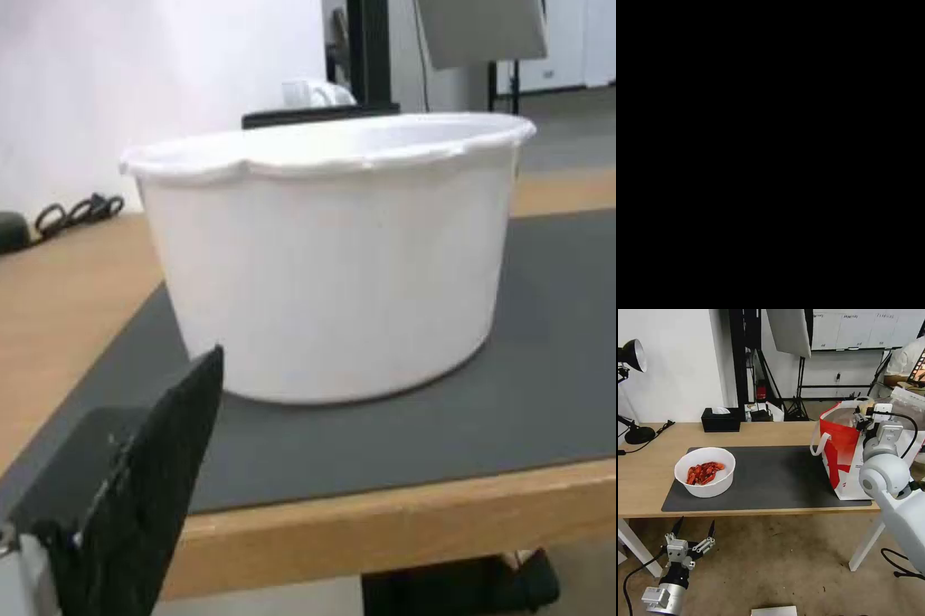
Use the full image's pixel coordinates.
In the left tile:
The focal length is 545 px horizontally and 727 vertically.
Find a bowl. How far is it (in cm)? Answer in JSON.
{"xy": [333, 258], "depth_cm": 24.4}
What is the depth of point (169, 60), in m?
0.763
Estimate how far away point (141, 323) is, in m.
0.400
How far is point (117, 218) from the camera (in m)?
0.769
